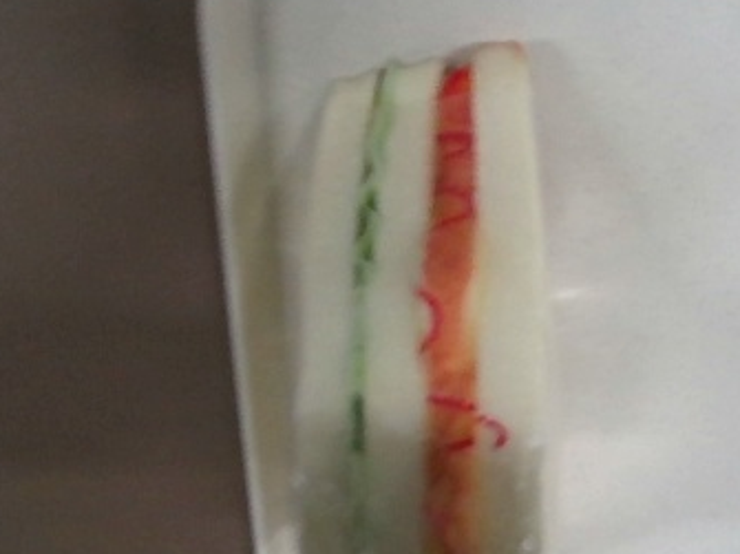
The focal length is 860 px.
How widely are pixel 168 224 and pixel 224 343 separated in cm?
3.7

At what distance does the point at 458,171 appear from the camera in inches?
6.88

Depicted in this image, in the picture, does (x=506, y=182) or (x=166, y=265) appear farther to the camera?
(x=166, y=265)

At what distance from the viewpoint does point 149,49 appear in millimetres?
211

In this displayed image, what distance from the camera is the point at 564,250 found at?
0.716ft

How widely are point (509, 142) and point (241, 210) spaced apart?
76 mm

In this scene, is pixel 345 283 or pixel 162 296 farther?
pixel 162 296

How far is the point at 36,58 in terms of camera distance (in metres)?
0.216

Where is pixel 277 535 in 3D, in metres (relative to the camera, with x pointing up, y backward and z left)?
(-0.079, -0.262, 0.028)

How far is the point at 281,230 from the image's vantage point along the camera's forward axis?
223 millimetres

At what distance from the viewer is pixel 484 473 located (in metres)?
0.149

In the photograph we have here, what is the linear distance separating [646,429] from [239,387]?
0.115 metres

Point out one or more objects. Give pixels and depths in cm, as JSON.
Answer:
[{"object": "sandwich", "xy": [431, 400], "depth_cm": 15.2}]

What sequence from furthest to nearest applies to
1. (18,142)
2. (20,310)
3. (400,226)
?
1. (20,310)
2. (18,142)
3. (400,226)

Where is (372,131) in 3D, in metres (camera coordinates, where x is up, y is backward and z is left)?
(0.031, -0.184, -0.001)

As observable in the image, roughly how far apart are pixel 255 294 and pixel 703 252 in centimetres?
11.7

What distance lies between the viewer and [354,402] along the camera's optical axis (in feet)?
0.508

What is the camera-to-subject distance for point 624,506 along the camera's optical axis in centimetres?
24.9
